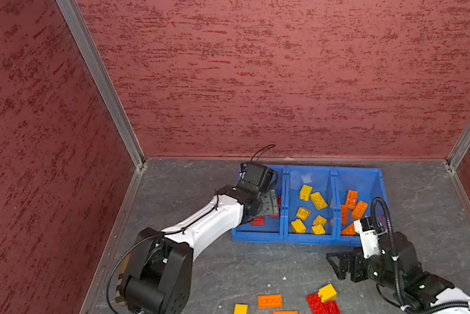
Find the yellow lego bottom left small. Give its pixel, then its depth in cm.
(240, 312), 85.9 cm
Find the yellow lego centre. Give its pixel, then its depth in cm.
(327, 293), 89.1 cm
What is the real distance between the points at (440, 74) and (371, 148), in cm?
33.8
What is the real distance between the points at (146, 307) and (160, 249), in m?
0.090
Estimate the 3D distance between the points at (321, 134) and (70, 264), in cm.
86.6
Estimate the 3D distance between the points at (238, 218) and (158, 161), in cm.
71.0
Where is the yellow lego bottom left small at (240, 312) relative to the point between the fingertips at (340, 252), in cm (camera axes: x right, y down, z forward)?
-25.9, 15.8, 0.5
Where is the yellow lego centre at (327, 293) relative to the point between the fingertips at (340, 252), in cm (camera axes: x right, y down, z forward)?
-2.8, 11.8, 3.7
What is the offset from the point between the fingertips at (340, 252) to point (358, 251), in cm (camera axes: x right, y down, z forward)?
2.5, -1.8, -8.9
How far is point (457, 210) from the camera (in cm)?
110.3
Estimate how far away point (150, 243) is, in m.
0.510
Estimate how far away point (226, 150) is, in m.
1.242
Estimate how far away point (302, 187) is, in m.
1.116
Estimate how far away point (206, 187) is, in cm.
117.3
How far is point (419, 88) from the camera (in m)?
1.032
